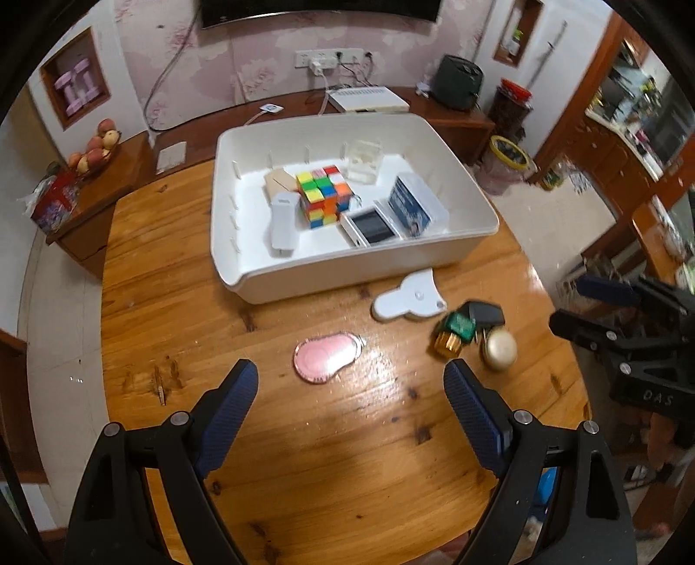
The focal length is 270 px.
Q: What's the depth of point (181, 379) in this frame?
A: 9.6 in
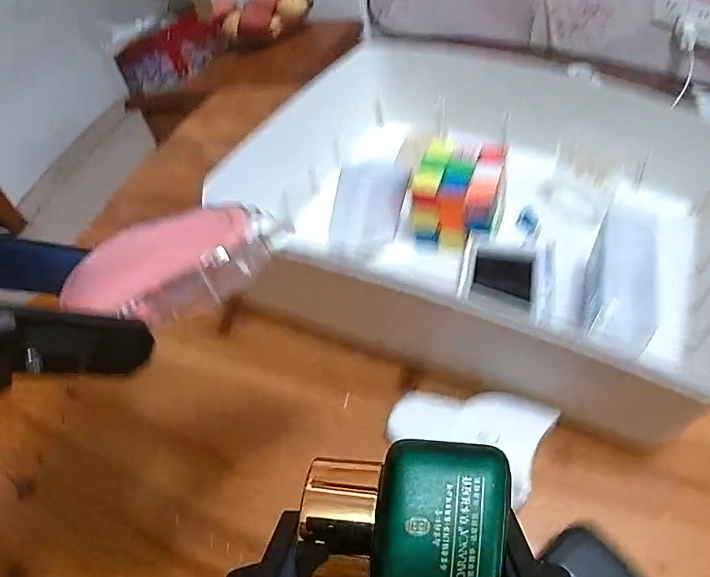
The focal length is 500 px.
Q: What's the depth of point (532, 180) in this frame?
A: 14.9 in
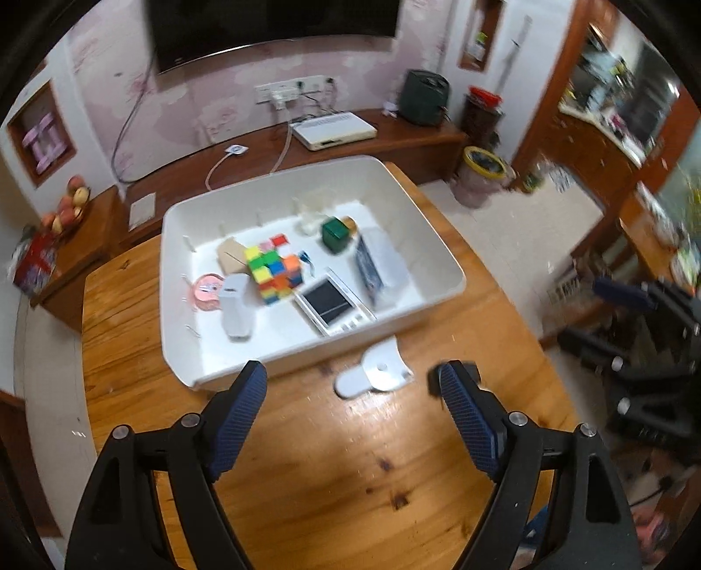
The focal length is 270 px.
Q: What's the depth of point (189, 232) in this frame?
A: 13.0 in
